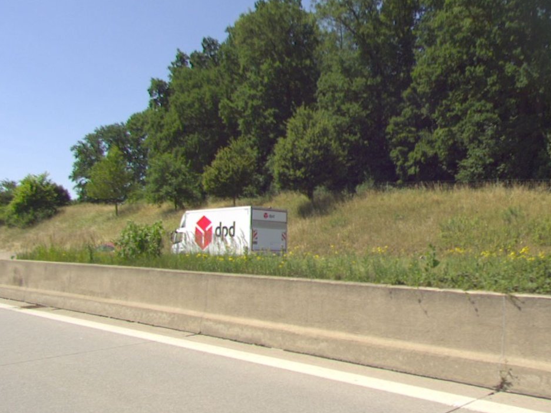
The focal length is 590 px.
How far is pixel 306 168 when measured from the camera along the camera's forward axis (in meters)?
49.7

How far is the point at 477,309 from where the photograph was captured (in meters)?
5.65

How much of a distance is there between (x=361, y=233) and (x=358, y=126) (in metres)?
22.7

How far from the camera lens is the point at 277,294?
7882 millimetres

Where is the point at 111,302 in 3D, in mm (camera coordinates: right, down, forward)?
(-2946, 1719, 11264)

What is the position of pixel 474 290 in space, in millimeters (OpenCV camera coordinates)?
(2005, 826, 5696)

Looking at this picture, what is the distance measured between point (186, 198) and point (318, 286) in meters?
63.7

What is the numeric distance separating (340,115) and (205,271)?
5573cm

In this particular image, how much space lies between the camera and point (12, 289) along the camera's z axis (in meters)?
15.0

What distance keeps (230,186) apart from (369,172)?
14.8 m

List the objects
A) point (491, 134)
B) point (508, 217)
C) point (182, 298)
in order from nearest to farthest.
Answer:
point (182, 298), point (508, 217), point (491, 134)

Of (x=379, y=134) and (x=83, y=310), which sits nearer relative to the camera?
(x=83, y=310)

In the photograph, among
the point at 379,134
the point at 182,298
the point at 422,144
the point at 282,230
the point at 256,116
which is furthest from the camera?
the point at 256,116

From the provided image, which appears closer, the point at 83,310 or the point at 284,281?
the point at 284,281

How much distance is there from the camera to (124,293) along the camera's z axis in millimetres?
11057

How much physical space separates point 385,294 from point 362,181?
56254mm

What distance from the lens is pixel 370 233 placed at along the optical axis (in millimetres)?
40586

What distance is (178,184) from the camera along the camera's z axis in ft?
227

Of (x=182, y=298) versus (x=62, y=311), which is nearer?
(x=182, y=298)

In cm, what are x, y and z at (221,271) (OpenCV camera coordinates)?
(-82, 99, 940)

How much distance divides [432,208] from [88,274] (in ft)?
107

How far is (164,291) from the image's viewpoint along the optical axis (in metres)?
10.0

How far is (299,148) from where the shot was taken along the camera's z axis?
50350 millimetres
